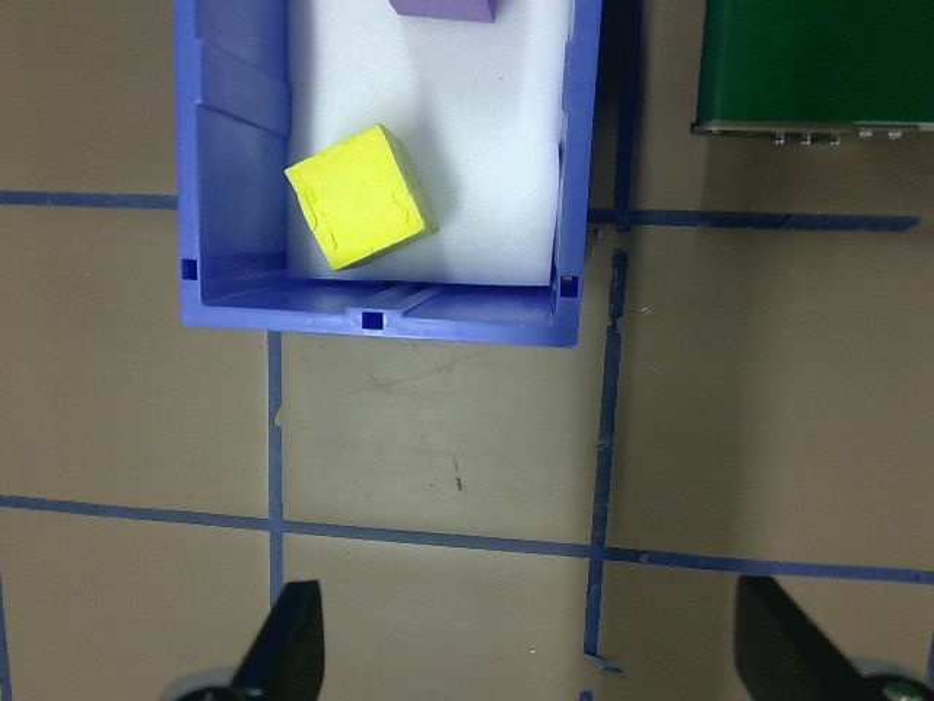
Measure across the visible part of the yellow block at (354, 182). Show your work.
Real span ≈ 6.4 cm
Endpoints: (337, 142), (384, 253)
Apparent span = √((384 - 337)² + (253 - 142)²) = 121 px
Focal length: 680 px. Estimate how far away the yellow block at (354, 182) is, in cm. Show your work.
Distance from the camera = focal length × real span / apparent span = 680 × 6.4 / 121 = 36.0 cm
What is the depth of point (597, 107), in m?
0.428
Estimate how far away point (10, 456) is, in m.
0.523
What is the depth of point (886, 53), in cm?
34.3
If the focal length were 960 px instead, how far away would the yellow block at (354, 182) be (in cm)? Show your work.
Distance from the camera = focal length × real span / apparent span = 960 × 6.4 / 121 = 50.8 cm
